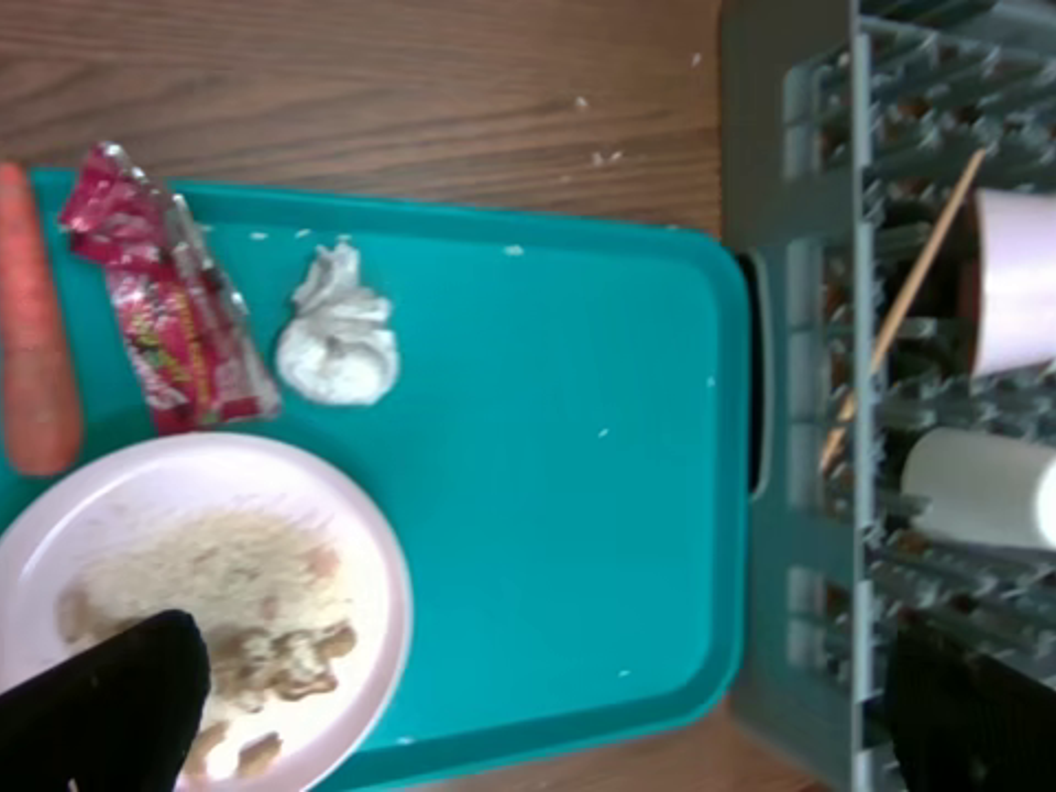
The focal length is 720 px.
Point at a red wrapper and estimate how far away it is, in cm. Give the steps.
Pixel: (128, 221)
Endpoints: (97, 148), (226, 421)
Apparent size = √((226 − 97)² + (421 − 148)²) = 302 px
Actual size ≈ 12.2 cm
Depth = focal length × actual size ÷ apparent size = 720 × 12.2 ÷ 302 = 29.1 cm
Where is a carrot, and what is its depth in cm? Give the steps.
Pixel: (40, 403)
Endpoints: (27, 179), (45, 474)
Apparent size = √((45 − 27)² + (474 − 179)²) = 296 px
Actual size ≈ 12.1 cm
Depth = focal length × actual size ÷ apparent size = 720 × 12.1 ÷ 296 = 29.4 cm
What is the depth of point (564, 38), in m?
0.41
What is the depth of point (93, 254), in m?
0.30
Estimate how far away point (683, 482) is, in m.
0.45
